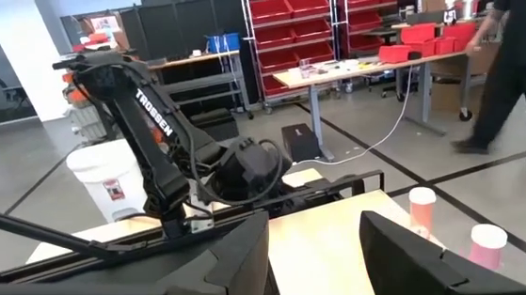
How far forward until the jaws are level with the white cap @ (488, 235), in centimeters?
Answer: approx. 13.6 cm
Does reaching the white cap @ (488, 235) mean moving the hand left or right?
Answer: right
